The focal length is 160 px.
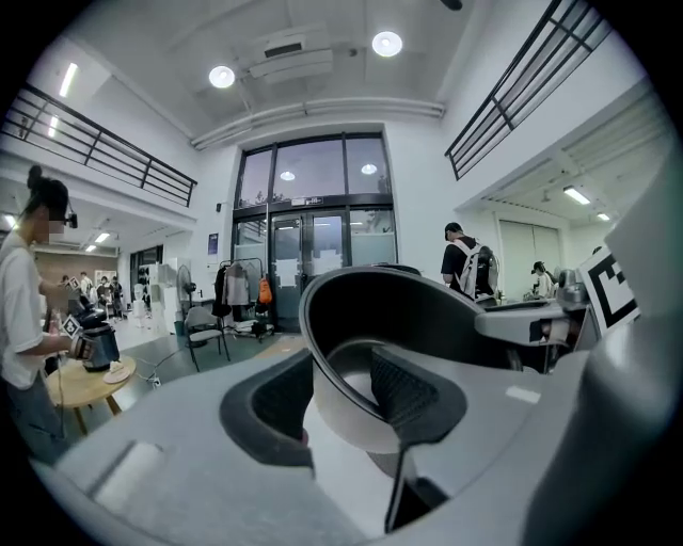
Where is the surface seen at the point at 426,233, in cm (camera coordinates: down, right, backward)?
(-67.5, 156.4, -267.5)

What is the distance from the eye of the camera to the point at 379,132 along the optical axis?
301.9cm

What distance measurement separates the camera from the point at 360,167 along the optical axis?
10.010 feet

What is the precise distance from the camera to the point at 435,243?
2.66m

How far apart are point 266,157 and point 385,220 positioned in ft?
10.39

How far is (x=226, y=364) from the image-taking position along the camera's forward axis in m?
1.72

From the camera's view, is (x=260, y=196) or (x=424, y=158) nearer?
(x=424, y=158)

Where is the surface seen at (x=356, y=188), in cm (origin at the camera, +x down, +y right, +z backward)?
(-166.1, 34.4, -303.9)

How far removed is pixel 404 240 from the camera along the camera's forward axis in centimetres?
270.6

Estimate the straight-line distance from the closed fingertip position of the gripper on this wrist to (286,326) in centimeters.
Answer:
332.5

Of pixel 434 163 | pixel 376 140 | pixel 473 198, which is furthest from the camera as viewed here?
pixel 376 140

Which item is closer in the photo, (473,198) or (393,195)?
(473,198)

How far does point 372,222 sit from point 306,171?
1.81 meters

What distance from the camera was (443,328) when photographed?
0.15 m

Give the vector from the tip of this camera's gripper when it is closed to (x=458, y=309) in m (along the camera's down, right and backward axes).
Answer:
(-0.011, 0.119, -0.038)

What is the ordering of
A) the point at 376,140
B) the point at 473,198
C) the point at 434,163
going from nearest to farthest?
the point at 473,198 → the point at 434,163 → the point at 376,140

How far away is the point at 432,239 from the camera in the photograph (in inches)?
104.92

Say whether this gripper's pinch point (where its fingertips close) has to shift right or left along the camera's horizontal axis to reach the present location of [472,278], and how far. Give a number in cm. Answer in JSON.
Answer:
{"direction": "right", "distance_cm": 117.4}

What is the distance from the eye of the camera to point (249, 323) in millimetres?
2829

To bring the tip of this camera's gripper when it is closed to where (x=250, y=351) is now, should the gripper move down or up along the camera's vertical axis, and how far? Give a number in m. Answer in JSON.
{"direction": "down", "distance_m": 1.221}

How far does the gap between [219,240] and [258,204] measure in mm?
1143

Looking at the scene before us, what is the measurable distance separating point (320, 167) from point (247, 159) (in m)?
2.00

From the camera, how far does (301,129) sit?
9.240 ft

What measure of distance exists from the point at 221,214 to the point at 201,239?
742 millimetres

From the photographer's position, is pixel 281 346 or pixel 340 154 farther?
pixel 340 154

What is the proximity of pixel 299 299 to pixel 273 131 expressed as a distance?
374.8cm

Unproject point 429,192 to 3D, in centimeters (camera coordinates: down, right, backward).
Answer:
(-148.5, 170.6, -266.4)
